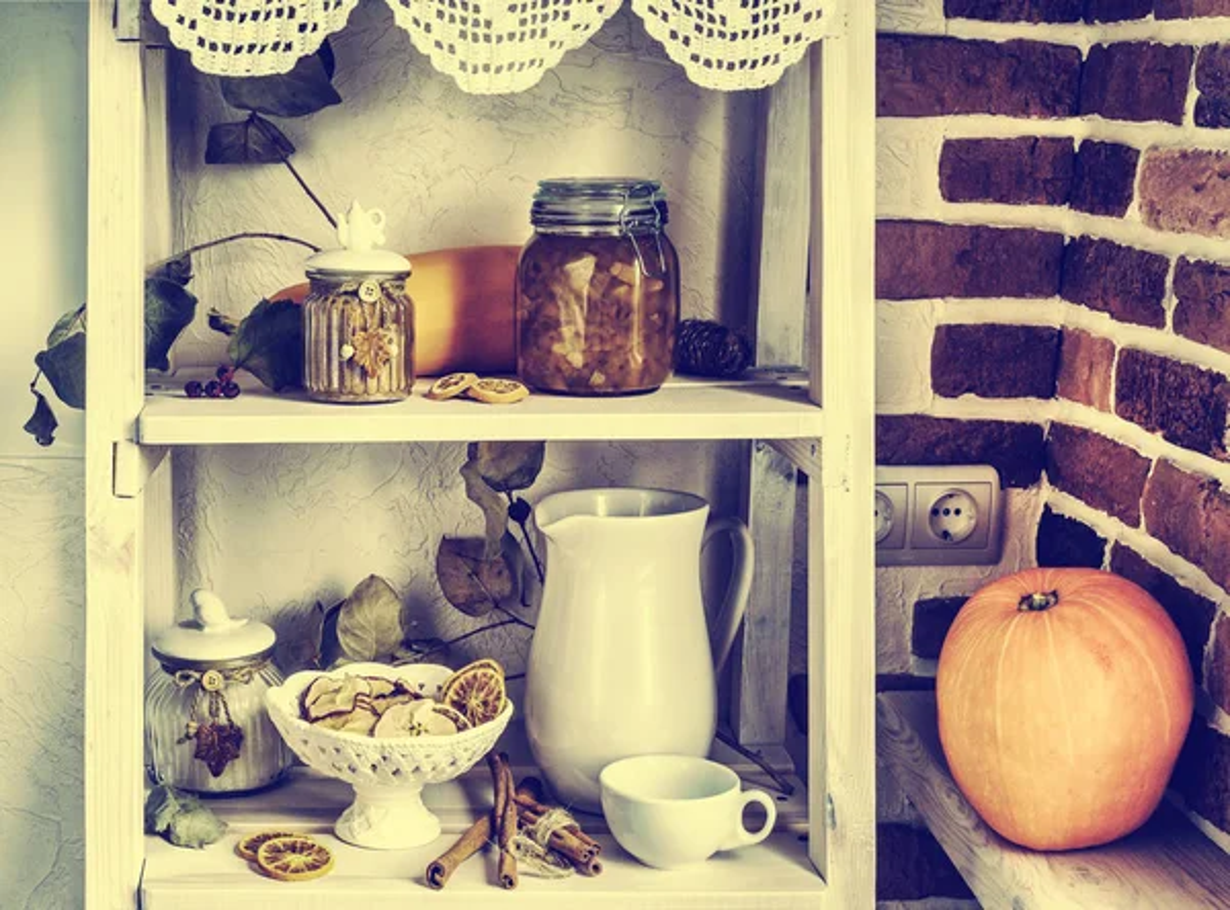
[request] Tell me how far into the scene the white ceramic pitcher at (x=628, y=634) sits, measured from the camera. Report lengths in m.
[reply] 1.799 m
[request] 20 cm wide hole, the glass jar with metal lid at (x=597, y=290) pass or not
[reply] Yep
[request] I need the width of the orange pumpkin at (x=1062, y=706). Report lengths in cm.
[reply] 17.3 cm
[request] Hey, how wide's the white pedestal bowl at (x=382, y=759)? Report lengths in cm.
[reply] 14.2 cm
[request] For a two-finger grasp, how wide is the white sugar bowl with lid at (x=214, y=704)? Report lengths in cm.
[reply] 8.6 cm
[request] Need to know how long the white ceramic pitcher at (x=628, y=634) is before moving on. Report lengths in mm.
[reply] 238 mm
